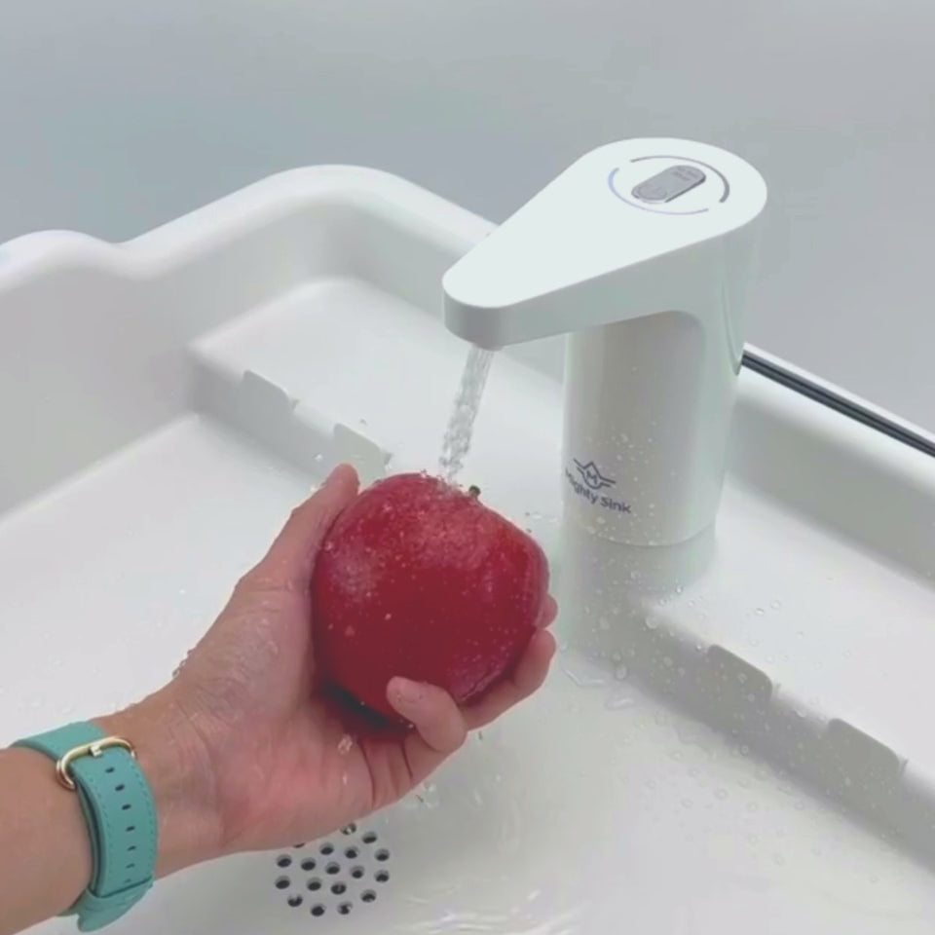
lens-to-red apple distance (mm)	740
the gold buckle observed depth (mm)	732
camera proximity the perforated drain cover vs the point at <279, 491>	perforated drain cover
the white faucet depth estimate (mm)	773
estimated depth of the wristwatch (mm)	725
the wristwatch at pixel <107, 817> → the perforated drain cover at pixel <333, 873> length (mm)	114
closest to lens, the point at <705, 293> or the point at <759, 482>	point at <705, 293>
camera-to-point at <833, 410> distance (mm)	876
